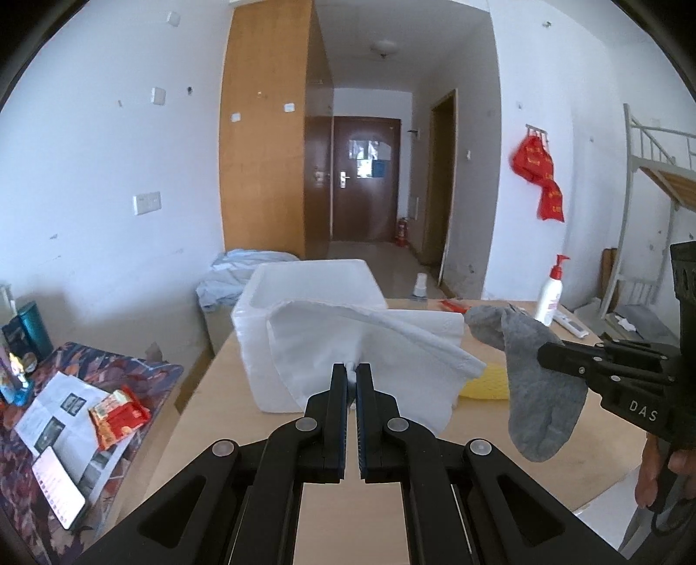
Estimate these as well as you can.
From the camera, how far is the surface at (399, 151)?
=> 3.6 meters
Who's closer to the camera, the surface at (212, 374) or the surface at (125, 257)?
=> the surface at (212, 374)
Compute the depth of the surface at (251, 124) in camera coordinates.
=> 1.4 meters
